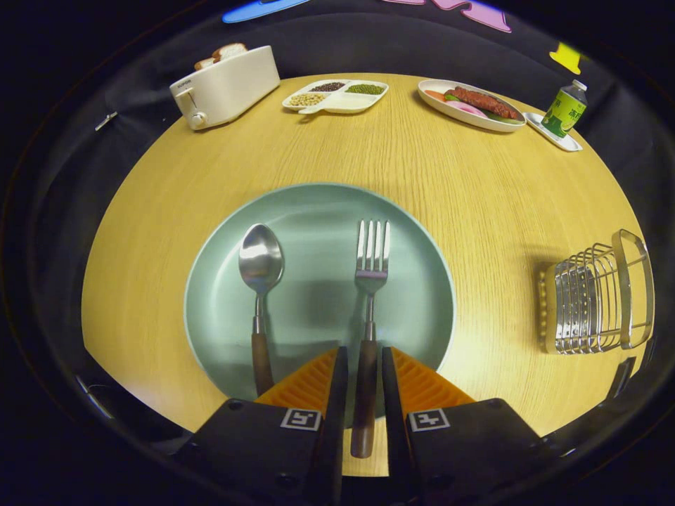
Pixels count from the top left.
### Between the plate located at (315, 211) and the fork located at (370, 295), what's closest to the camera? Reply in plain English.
Between the fork located at (370, 295) and the plate located at (315, 211), the nearer to the camera turns out to be the fork.

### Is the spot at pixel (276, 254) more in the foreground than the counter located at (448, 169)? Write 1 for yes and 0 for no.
1

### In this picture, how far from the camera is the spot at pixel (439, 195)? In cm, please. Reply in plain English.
The image puts the spot at pixel (439, 195) at a depth of 20.0 cm.

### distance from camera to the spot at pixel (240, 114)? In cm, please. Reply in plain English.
Along the camera's viewing axis, the spot at pixel (240, 114) is 32.2 cm out.

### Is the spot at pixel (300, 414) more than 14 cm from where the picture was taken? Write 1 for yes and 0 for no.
0

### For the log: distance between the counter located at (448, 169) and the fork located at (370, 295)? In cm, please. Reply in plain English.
The estimated distance from the fork located at (370, 295) to the counter located at (448, 169) is 18.2 cm.

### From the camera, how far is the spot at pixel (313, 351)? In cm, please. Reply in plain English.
The spot at pixel (313, 351) has a depth from the camera of 14.8 cm.

